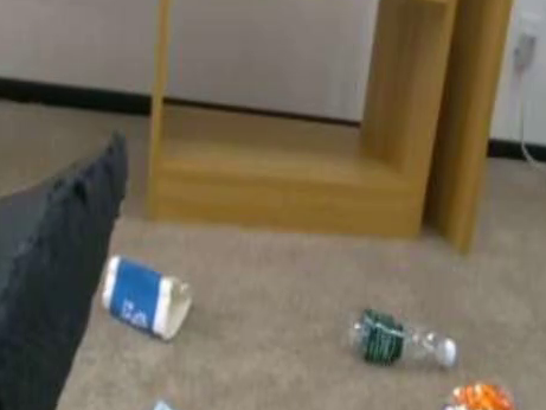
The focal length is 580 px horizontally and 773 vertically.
Of pixel [146, 226] and pixel [8, 228], the lower depth value goes to pixel [8, 228].
Of the pair pixel [205, 197] and pixel [333, 312], the one farther out is pixel [205, 197].
Relative to pixel [400, 101], pixel [143, 55] is further back by 33.8 centimetres.
Seen from the camera, pixel [470, 303] lies at a depth of 105.2 centimetres.
Pixel [400, 101] and pixel [8, 228] sit about 128.3 centimetres from each other.
